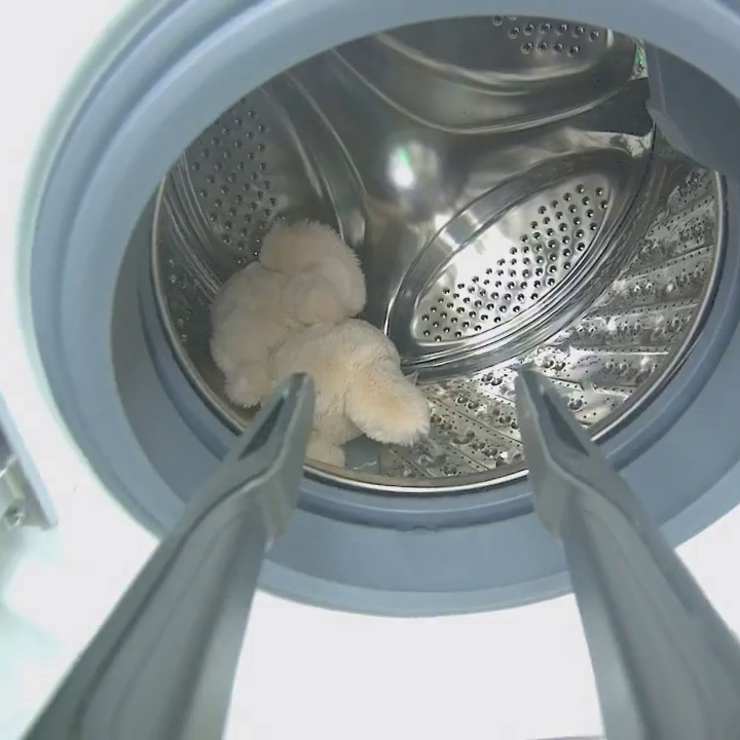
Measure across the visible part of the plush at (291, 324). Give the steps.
Real span ≈ 20.0 cm
Edge pixels: (259, 257), (348, 441)
Span in pixels = sqrt((348 - 259)^2 + (441 - 257)^2) = 204 px
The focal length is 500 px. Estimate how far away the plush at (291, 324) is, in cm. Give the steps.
Distance = focal length * real span / span in pixels = 500 * 20.0 / 204 = 49.0 cm
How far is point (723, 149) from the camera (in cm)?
20.8
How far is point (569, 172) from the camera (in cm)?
54.7
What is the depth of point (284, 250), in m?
0.490
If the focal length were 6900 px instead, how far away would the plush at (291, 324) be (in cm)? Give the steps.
Distance = focal length * real span / span in pixels = 6900 * 20.0 / 204 = 676.5 cm
